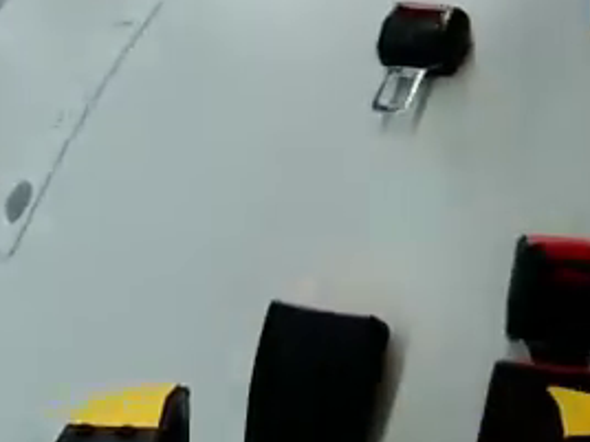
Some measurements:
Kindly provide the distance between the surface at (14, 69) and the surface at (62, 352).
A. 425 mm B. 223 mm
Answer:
A
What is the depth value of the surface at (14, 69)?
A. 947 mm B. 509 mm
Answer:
B
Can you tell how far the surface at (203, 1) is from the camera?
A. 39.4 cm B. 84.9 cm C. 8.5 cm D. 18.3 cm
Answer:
A
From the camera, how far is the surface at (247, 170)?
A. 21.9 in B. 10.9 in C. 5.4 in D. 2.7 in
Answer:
B
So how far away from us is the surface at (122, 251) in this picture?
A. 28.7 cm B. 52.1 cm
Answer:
A
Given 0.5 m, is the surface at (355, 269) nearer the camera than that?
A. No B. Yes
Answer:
B
